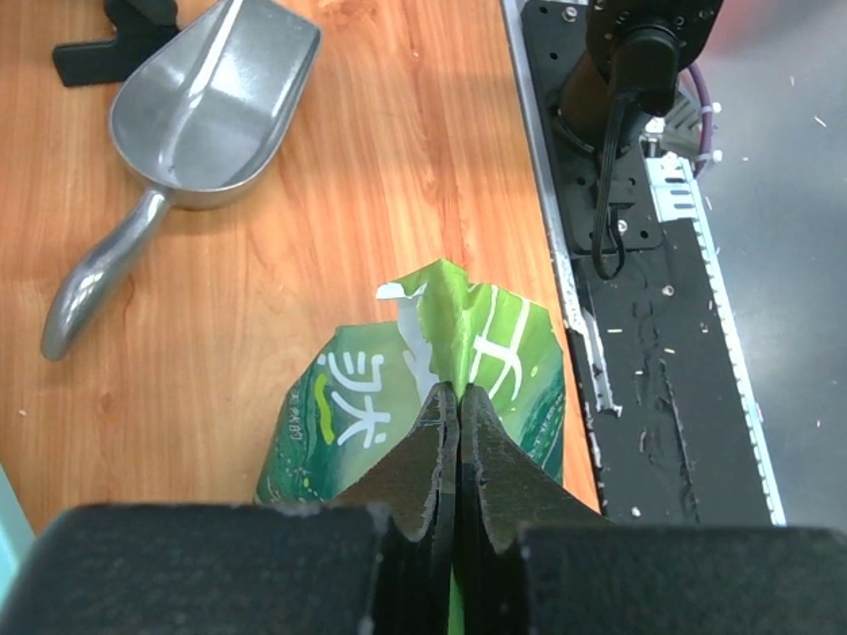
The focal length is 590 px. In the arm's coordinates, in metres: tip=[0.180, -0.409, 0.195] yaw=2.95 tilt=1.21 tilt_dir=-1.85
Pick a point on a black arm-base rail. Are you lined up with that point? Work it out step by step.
Black arm-base rail: at (638, 338)
Where the gripper would land if lowered vertically: (380, 460)
Offset right in the picture ≈ 0.166 m
Offset up in the picture ≈ 0.084 m
Picture right, in the arm's axes = (cos(yaw), sin(yaw)) = (cos(2.95), sin(2.95)) = (-0.982, 0.190)
Picture up, in the arm's axes = (-sin(yaw), cos(yaw)) = (-0.190, -0.982)
Move = offset right × picture right + offset up × picture up = 0.166 × (-0.982, 0.190) + 0.084 × (-0.190, -0.982) = (-0.179, -0.051) m
Target = tip + move = (0.180, -0.409) + (-0.179, -0.051) = (0.001, -0.460) m
Length of the move = √((-0.179)² + (-0.051)²) = 0.186 m
Lined up (within 0.02 m)? 0.186 ≥ 0.02, so no
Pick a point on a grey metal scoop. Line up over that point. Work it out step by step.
Grey metal scoop: at (212, 102)
Where the gripper would land if lowered vertically: (380, 460)
Offset right in the picture ≈ -0.108 m
Offset up in the picture ≈ 0.194 m
Picture right, in the arm's axes = (cos(yaw), sin(yaw)) = (cos(2.95), sin(2.95)) = (-0.982, 0.190)
Picture up, in the arm's axes = (-sin(yaw), cos(yaw)) = (-0.190, -0.982)
Move = offset right × picture right + offset up × picture up = -0.108 × (-0.982, 0.190) + 0.194 × (-0.190, -0.982) = (0.069, -0.211) m
Target = tip + move = (0.180, -0.409) + (0.069, -0.211) = (0.249, -0.620) m
Length of the move = √(0.069² + (-0.211)²) = 0.222 m
Lined up already (within 0.02 m)? 0.222 ≥ 0.02, so no
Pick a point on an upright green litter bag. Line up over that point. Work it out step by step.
Upright green litter bag: at (347, 419)
Where the gripper would land if lowered vertically: (380, 460)
Offset right in the picture ≈ -0.026 m
Offset up in the picture ≈ -0.002 m
Picture right, in the arm's axes = (cos(yaw), sin(yaw)) = (cos(2.95), sin(2.95)) = (-0.982, 0.190)
Picture up, in the arm's axes = (-sin(yaw), cos(yaw)) = (-0.190, -0.982)
Move = offset right × picture right + offset up × picture up = -0.026 × (-0.982, 0.190) + (-0.002) × (-0.190, -0.982) = (0.026, -0.003) m
Target = tip + move = (0.180, -0.409) + (0.026, -0.003) = (0.206, -0.412) m
Length of the move = √(0.026² + (-0.003)²) = 0.026 m
Lined up already (within 0.02 m)? 0.026 ≥ 0.02, so no
